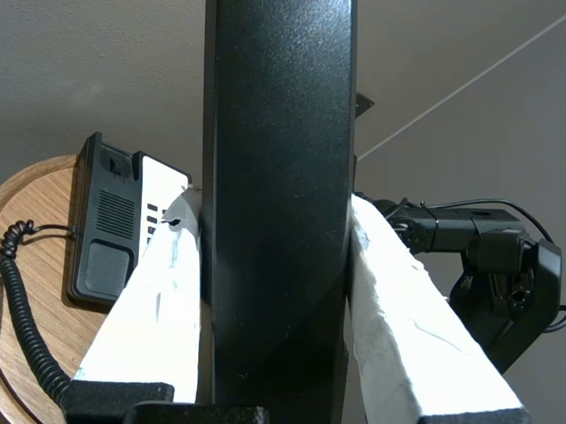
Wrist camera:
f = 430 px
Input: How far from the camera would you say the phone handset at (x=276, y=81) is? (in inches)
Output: That's 3.6 in.
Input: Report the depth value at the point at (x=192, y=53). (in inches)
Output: Maybe 22.7 in.
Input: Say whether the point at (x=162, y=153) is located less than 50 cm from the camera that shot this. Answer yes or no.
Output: No
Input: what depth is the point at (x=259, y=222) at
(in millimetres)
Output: Roughly 94 mm from the viewpoint.
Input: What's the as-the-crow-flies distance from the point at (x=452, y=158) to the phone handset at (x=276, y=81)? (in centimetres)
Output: Straight line: 101.5 cm.
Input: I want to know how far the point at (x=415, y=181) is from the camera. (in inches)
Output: 42.3 in from the camera.
